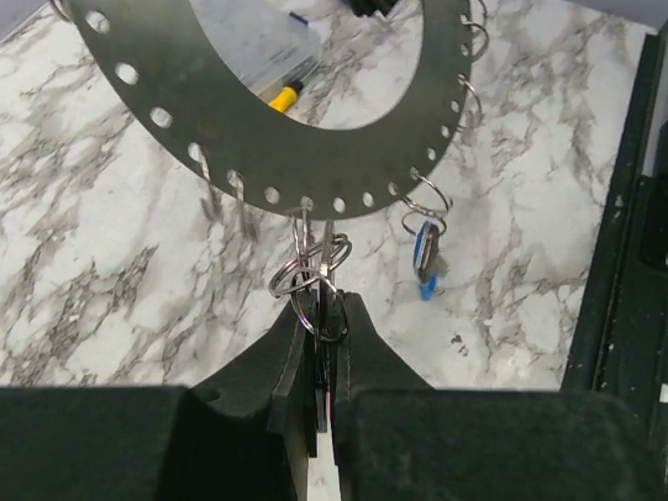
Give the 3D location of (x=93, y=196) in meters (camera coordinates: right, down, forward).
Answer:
(-0.236, -0.053, 0.480)

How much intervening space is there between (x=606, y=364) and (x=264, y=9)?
516 mm

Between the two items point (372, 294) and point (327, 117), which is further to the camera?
point (327, 117)

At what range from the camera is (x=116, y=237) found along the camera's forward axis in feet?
1.506

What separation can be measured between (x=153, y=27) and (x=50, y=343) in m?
0.383

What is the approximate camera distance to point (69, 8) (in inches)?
4.01

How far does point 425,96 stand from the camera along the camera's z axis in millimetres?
163

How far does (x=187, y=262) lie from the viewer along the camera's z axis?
44.8 cm

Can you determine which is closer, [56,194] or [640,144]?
[56,194]

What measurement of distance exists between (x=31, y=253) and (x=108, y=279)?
80 millimetres

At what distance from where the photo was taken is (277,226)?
0.467m

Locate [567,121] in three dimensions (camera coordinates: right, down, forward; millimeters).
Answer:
(266, -147, 537)

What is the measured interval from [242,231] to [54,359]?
0.189 meters

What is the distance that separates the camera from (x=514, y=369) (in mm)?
405

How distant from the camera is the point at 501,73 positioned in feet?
1.877

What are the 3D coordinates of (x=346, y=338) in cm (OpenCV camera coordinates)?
(0.3, 1.9, 10.5)

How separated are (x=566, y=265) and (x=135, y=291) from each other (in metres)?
0.397

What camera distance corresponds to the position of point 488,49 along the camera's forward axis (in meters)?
0.591

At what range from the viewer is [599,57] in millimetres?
589

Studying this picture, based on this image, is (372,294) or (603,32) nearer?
(372,294)

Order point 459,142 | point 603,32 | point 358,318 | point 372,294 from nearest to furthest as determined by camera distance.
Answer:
point 358,318
point 372,294
point 459,142
point 603,32

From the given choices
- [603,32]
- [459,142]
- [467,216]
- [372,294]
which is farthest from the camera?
[603,32]

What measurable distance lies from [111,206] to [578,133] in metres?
0.501
